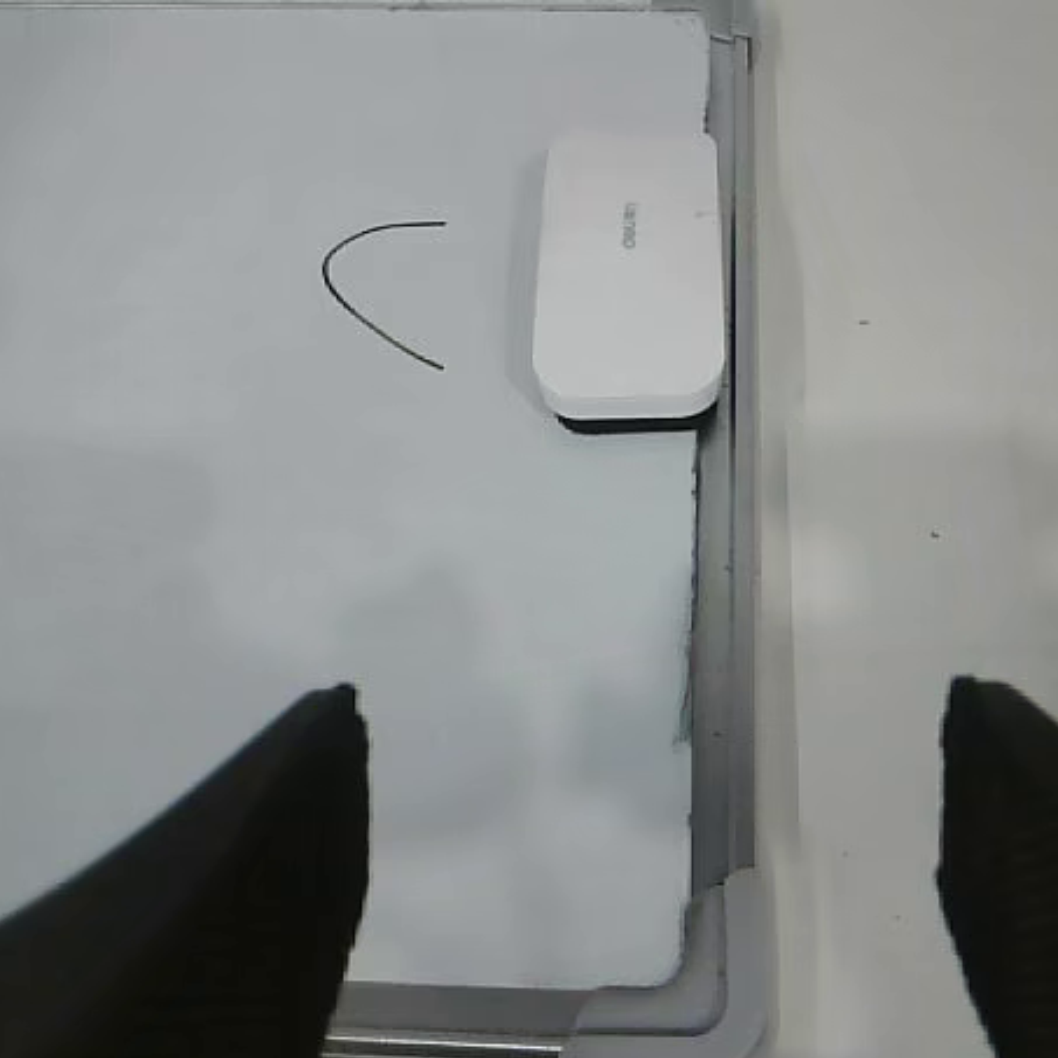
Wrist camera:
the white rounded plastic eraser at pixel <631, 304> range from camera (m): 0.383
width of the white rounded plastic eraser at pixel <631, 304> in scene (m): 0.063
